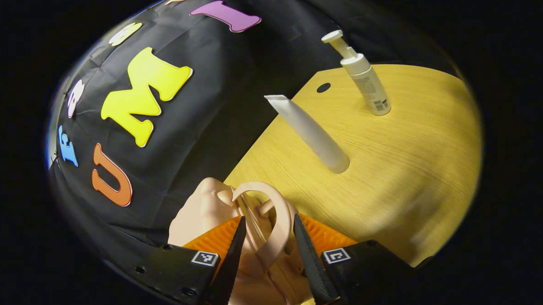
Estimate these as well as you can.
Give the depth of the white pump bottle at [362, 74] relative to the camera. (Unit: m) 0.157 meters
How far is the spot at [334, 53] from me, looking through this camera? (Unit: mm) 466 millimeters
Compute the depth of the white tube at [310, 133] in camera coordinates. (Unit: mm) 161 millimeters
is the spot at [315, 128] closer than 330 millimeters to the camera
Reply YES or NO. YES
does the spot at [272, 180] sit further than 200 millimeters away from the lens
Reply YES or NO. YES
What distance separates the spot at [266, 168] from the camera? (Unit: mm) 371 millimeters
